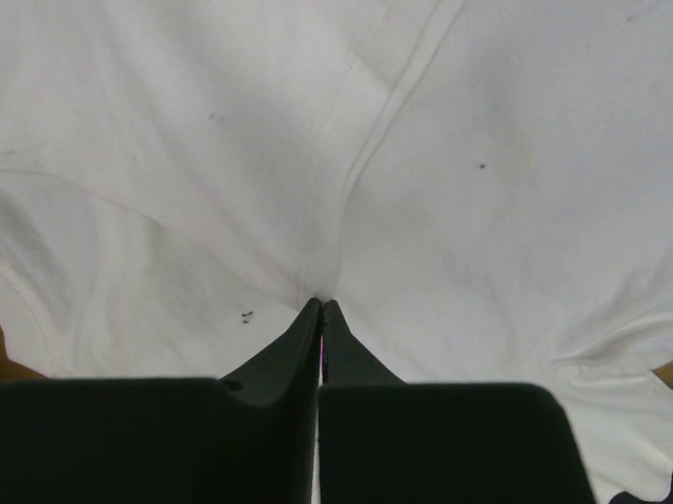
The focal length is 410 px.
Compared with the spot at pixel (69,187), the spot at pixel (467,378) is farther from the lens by 0.036 m.
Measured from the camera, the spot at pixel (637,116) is 0.158 m away.
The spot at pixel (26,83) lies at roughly 0.164 m from the camera.
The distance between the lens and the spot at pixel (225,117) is 0.166 m.
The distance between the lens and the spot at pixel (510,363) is 0.213 m.
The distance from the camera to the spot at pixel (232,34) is 0.152 m.
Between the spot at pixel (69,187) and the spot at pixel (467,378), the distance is 0.215 m.
